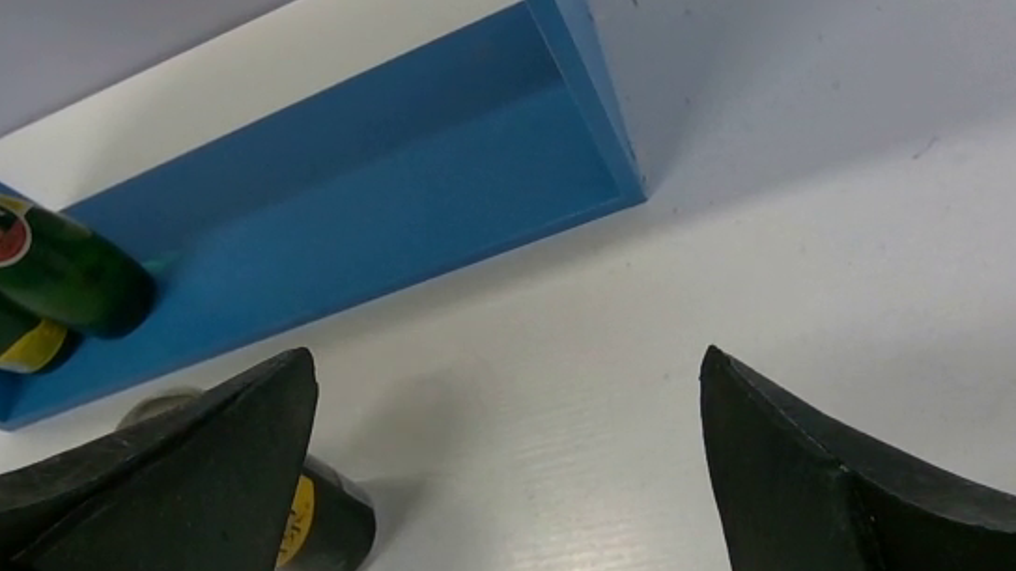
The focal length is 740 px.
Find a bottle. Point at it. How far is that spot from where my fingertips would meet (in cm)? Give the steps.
Where the fingertips would meet: pixel (504, 371), depth ≈ 14.9 cm
Bottle: pixel (43, 260), depth ≈ 46.6 cm
Ahead = object depth - fingertip depth = 46.6 - 14.9 = 31.7 cm
Right of the fingertips ≈ -30.7 cm
Down from the fingertips ≈ -3.1 cm
Distance = √(ahead² + right² + down²) = √(31.7² + (-30.7)² + (-3.1)²) = 44.2 cm
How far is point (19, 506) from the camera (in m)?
0.071
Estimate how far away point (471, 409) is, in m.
0.412
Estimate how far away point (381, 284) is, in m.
0.466
